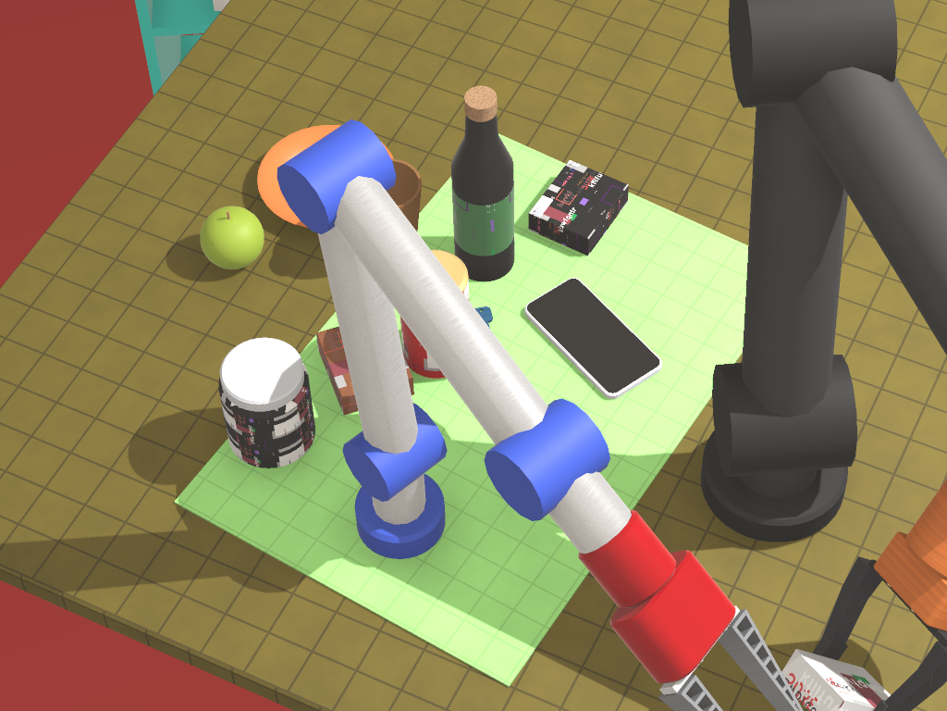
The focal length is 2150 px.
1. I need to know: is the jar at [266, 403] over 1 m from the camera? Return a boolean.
true
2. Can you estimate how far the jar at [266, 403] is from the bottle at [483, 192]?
0.30 m
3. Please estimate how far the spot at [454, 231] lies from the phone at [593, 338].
0.17 m
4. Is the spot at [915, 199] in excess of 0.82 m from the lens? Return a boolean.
true
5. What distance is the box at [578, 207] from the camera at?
2.16 m
